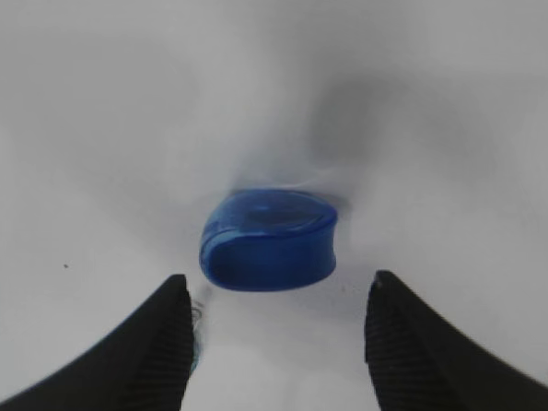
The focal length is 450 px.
Query: What distance is the surface at x=350, y=44 from the camera at?
A: 0.133 m
B: 0.077 m
Result: A: 0.133 m
Query: What distance is the surface at x=331, y=172 from the camera at?
A: 0.048 m
B: 0.147 m
C: 0.084 m
D: 0.028 m
Result: B: 0.147 m
Query: What distance is the surface at x=232, y=193 from the camera at?
A: 0.153 m
B: 0.307 m
Result: A: 0.153 m
Query: What distance is the surface at x=454, y=184 from the camera at?
A: 0.292 m
B: 0.144 m
Result: B: 0.144 m
Query: What distance is the surface at x=357, y=259 from the camera at?
A: 0.344 m
B: 0.157 m
Result: B: 0.157 m
Query: What distance is the surface at x=351, y=171 from the camera at?
A: 0.086 m
B: 0.147 m
Result: B: 0.147 m
Query: I need the actual distance from the surface at x=232, y=193 to the surface at x=351, y=171, not the on-screen one.
A: 0.041 m
B: 0.020 m
Result: A: 0.041 m
